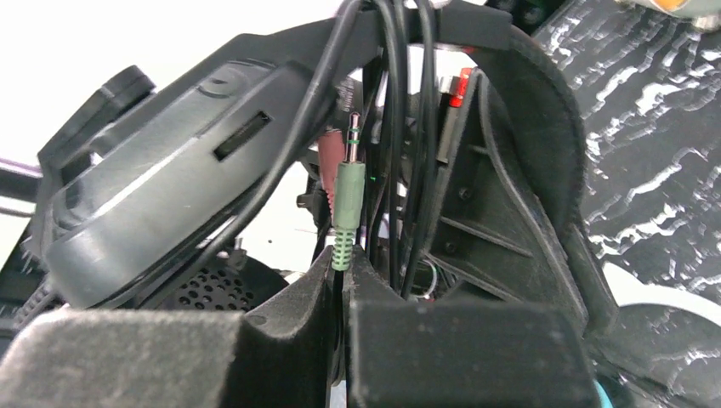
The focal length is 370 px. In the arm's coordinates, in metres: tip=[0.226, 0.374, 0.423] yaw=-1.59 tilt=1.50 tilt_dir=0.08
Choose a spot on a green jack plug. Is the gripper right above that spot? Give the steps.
Green jack plug: pixel (346, 212)
Where the gripper would land: (682, 360)
Offset right in the picture ~ 0.029 m (measured parallel to the ground, though from here the point appears left of the landing spot)
Offset up in the picture ~ -0.002 m
Picture right, in the arm's axes = (cos(yaw), sin(yaw)) = (cos(-1.59), sin(-1.59)) = (-0.019, -1.000)
Picture up, in the arm's axes = (-sin(yaw), cos(yaw)) = (1.000, -0.019)
Move = offset right * picture right + offset up * picture up = 0.029 * (-0.019, -1.000) + (-0.002) * (1.000, -0.019) = (-0.003, -0.029) m
Goal = tip + move = (0.226, 0.374) + (-0.003, -0.029) = (0.223, 0.345) m
Length of the move = sqrt((-0.003)**2 + (-0.029)**2) = 0.029 m
Lined up (within 0.02 m)? 0.029 >= 0.02, so no
